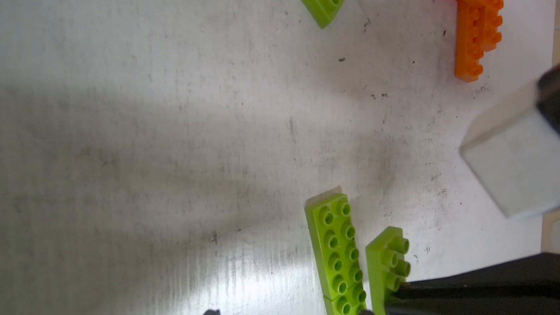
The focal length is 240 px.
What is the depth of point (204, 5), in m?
0.118
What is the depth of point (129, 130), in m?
0.105
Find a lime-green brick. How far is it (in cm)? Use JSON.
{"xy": [388, 267], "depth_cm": 15.9}
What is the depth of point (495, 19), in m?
0.246
